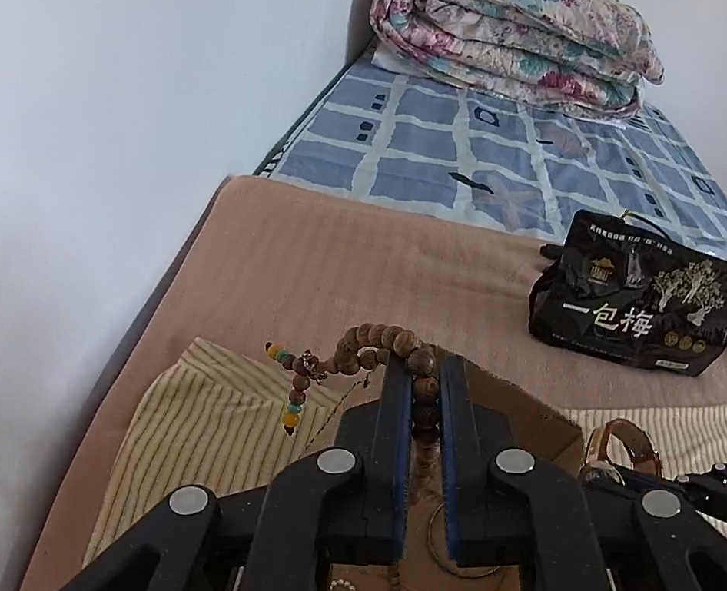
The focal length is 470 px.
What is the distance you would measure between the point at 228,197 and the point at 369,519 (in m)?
0.537

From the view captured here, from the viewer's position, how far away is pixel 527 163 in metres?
0.812

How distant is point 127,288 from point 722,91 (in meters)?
1.906

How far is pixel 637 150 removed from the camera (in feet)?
3.255

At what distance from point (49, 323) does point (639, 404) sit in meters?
0.551

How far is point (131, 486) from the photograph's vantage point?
313mm

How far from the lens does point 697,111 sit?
134.9 cm

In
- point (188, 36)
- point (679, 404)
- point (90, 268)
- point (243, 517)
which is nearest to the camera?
point (243, 517)

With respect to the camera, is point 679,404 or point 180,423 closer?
point 180,423

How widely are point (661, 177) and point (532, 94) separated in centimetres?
37.8

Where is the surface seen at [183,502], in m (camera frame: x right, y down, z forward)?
(-0.032, 0.036, 0.072)

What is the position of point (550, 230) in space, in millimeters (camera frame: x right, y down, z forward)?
(276, -93, 660)

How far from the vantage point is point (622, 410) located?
1.376 ft

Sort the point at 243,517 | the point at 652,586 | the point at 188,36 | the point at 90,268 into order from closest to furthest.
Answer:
the point at 652,586 < the point at 243,517 < the point at 90,268 < the point at 188,36

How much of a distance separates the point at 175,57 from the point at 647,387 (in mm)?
590

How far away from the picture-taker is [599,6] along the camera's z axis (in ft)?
2.807

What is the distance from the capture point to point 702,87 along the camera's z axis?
1.280 meters

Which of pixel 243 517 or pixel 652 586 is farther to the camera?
pixel 243 517

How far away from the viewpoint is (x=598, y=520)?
0.064m

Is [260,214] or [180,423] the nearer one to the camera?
[180,423]

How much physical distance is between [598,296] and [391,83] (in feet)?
2.553

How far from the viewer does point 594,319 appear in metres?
0.454

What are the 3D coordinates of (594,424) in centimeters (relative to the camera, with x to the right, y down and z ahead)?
(21.9, 13.1, 41.0)
